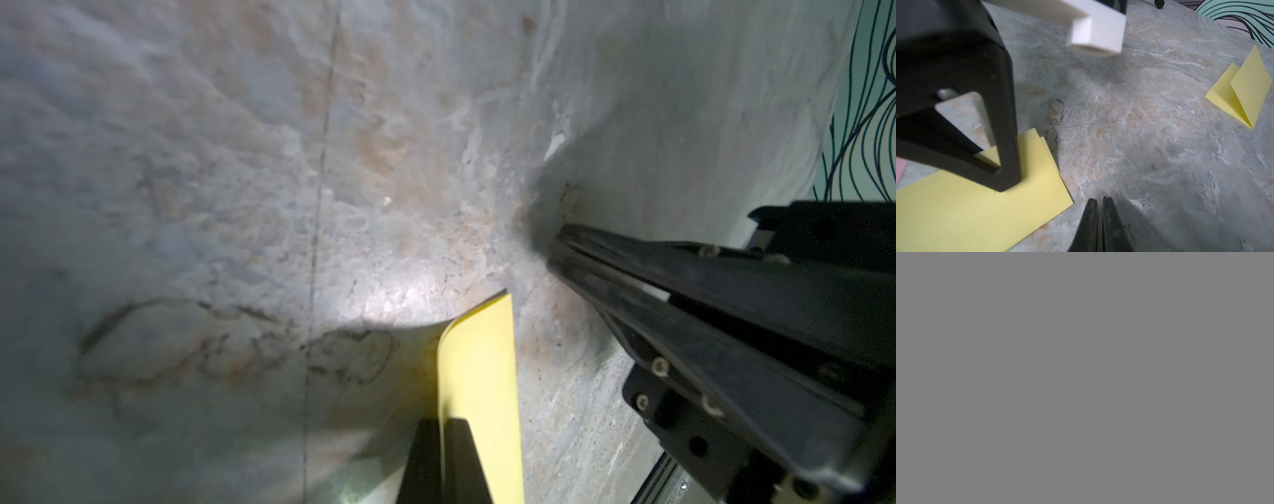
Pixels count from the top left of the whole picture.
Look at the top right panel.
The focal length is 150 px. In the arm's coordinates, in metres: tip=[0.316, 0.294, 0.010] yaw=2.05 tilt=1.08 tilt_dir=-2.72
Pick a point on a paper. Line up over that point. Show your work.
Paper: at (965, 211)
Spot straight below the gripper: (1097, 210)
Error right in the picture ≈ -0.085 m
Error up in the picture ≈ -0.003 m
Picture right, in the arm's axes = (cos(yaw), sin(yaw)) = (cos(2.05), sin(2.05)) = (-0.461, 0.887)
Picture up, in the arm's axes = (-sin(yaw), cos(yaw)) = (-0.887, -0.461)
Move = error right · picture right + error up · picture up = -0.085 · (-0.461, 0.887) + (-0.003) · (-0.887, -0.461) = (0.042, -0.074) m
Goal = tip + move = (0.316, 0.294) + (0.042, -0.074) = (0.358, 0.220) m
Distance to move = √(0.042² + (-0.074)²) = 0.085 m
Already lined up (within 0.02 m)? 0.085 ≥ 0.02, so no
